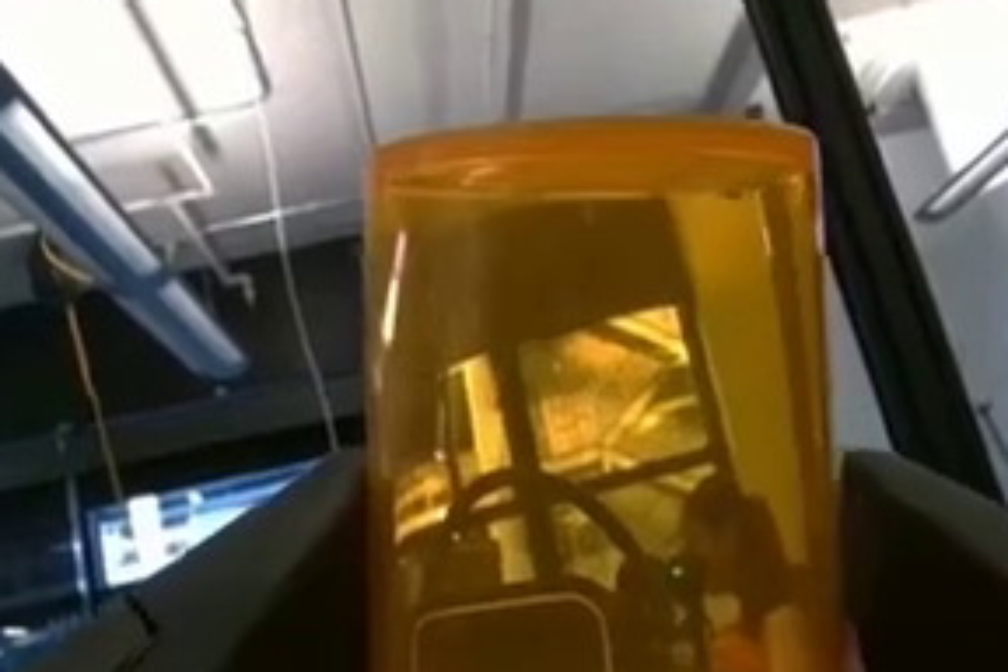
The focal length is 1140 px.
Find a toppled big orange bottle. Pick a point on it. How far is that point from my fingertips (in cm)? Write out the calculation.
Where the fingertips would meet: pixel (610, 507), depth ≈ 11.0 cm
Toppled big orange bottle: pixel (607, 617), depth ≈ 8.7 cm
Forward = object depth - fingertip depth = 8.7 - 11.0 = -2.3 cm
Right of the fingertips ≈ -0.2 cm
Down from the fingertips ≈ 0.5 cm
Total distance = √(forward² + right² + down²) = √((-2.3)² + (-0.2)² + 0.5²) = 2.4 cm
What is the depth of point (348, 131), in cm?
416.8
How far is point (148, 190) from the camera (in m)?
4.15
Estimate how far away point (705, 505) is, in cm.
8.7
